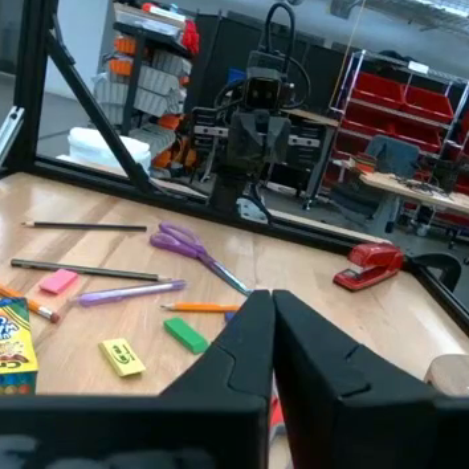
Query: How far must the arm move sideways so the gripper is aligned with the pink eraser @ [58, 281]? Answer in cm.
Result: left 18.3 cm
Query: How far must you still advance to be level with the translucent purple pen @ [100, 297]? Answer in cm.
Result: 28.1 cm
Query: what's the side-to-side gap from the fingers to the translucent purple pen @ [100, 297]
Answer in cm.
Result: left 13.8 cm
Query: Is the pink eraser @ [58, 281] beyond where the jaws end up after a 70 cm advance along their pointing direction? Write 1 for yes and 0 for no.
Result: 0
